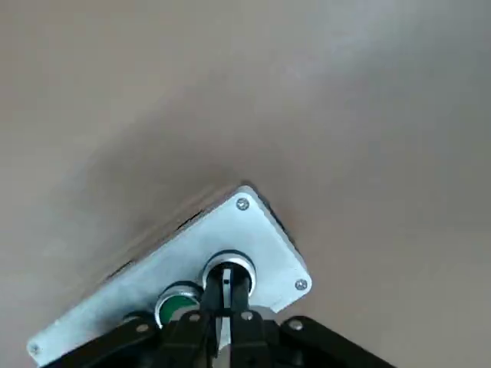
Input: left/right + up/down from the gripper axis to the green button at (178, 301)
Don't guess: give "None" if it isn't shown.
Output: 2.8cm to the left, 0.8cm down
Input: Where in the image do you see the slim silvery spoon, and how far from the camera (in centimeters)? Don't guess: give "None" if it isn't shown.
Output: None
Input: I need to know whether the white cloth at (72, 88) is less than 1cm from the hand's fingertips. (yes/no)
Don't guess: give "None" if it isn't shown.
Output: None
